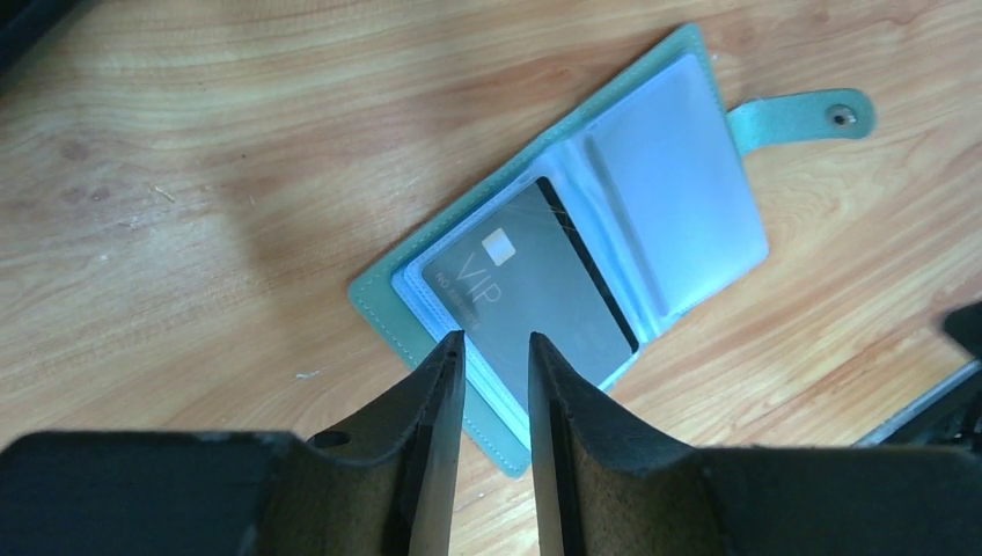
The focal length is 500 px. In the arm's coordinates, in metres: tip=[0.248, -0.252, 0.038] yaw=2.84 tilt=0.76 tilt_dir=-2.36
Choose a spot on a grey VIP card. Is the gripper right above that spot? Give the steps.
Grey VIP card: pixel (517, 283)
Going straight down, the gripper lands at: (466, 318)
Offset right in the image ≈ 0.019 m
Offset up in the image ≈ 0.011 m
Image right, in the arm's axes = (cos(yaw), sin(yaw)) = (cos(2.84), sin(2.84)) = (-0.955, 0.297)
Image up, in the arm's axes = (-sin(yaw), cos(yaw)) = (-0.297, -0.955)
Move = offset right × image right + offset up × image up = 0.019 × (-0.955, 0.297) + 0.011 × (-0.297, -0.955) = (-0.021, -0.005) m
Target = tip + move = (0.248, -0.252) + (-0.021, -0.005) = (0.227, -0.257) m
Distance to move = √((-0.021)² + (-0.005)²) = 0.022 m
Lined up (within 0.02 m)? 0.022 ≥ 0.02, so no
